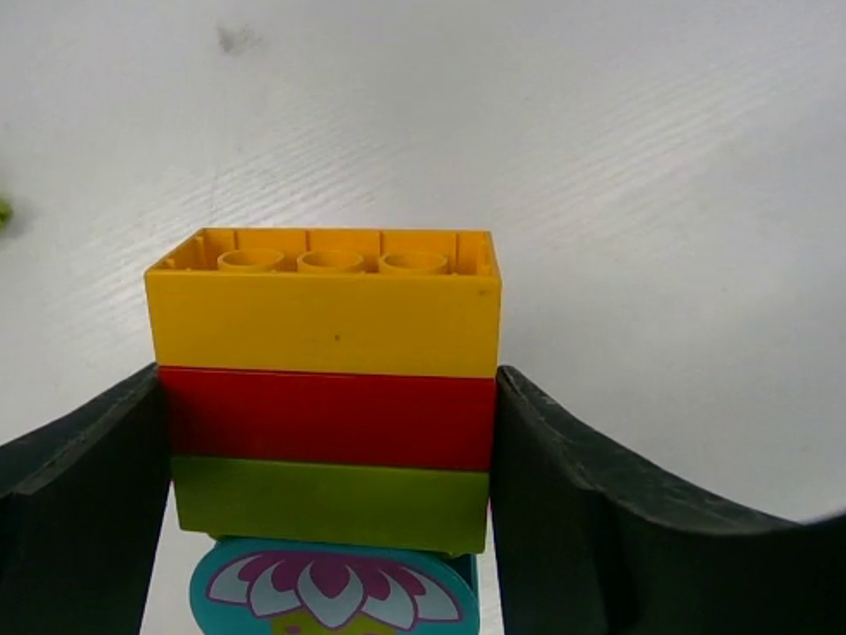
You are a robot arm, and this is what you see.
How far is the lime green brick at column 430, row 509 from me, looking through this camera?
5.1 in
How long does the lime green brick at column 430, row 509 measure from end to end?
2.4 in
